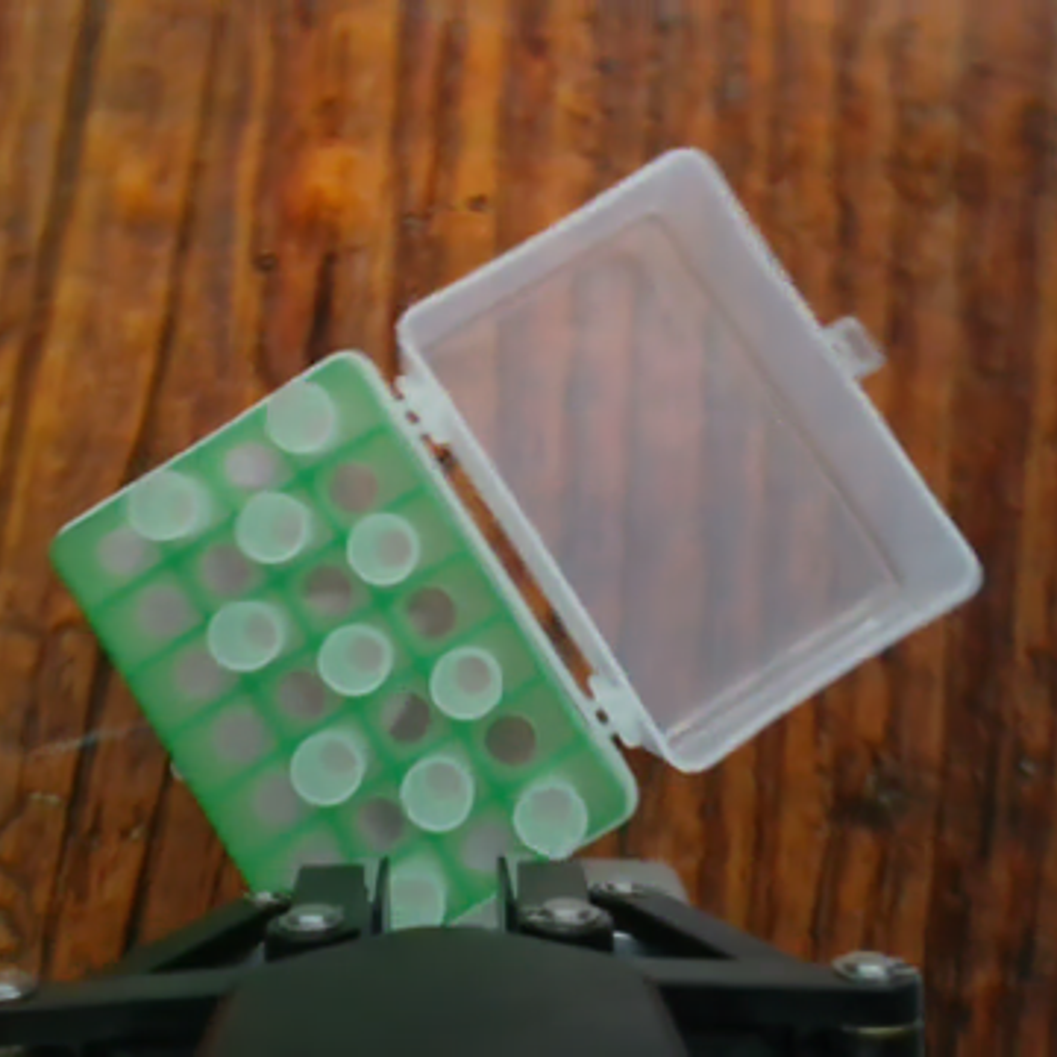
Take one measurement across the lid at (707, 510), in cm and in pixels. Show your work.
Real size: about 12.9 cm
Edge pixels: (532, 238), (821, 688)
Size in pixels = sqrt((821 - 532)^2 + (688 - 238)^2) = 535 px
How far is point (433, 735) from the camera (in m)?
0.29
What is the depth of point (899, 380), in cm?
42.2
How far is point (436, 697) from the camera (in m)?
0.28
